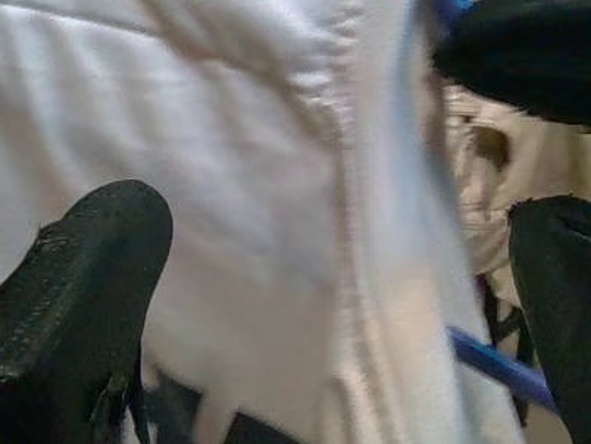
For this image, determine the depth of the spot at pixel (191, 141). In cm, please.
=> 13.6 centimeters
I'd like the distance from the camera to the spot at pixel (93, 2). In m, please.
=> 0.137 meters
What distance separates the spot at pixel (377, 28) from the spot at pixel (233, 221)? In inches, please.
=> 2.2 inches
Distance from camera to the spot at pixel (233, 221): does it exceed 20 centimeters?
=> No
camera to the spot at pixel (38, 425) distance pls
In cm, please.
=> 6.2 centimeters
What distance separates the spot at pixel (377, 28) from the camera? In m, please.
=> 0.106 meters
